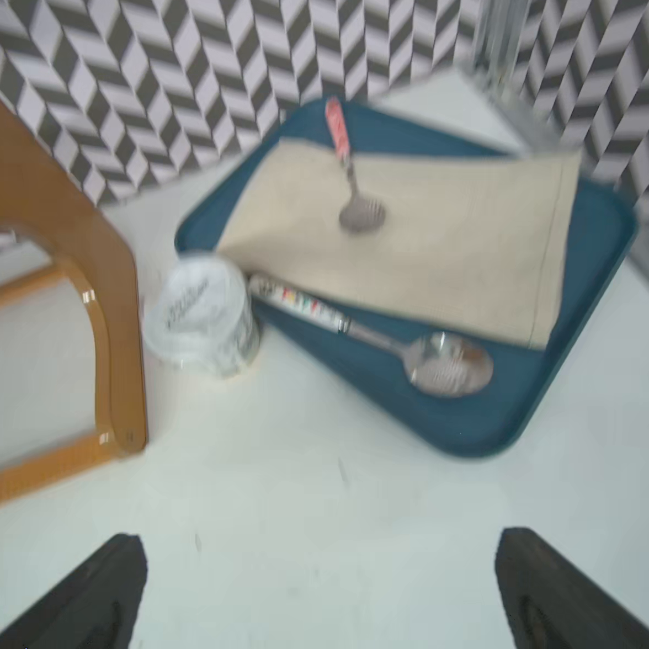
Need to align with the beige cloth @ (426, 245): what's my horizontal and vertical correction? Give it in millimeters.

right: 97, then up: 17

What's the z-distance of the red-handled spoon @ (360, 211) from the camera? Give it in millimeters. Just the number.

291

What lateral correction lines the TCP up with the red-handled spoon @ (360, 211)? Give it in millimeters.

right: 54

Should the end effector go left or right so it's aligned with the dark blue tray @ (485, 422)?

right

Is the white cup @ (197, 319) at a distance of less than 200 millimetres from the tips of the gripper fingers? Return a boolean.

true

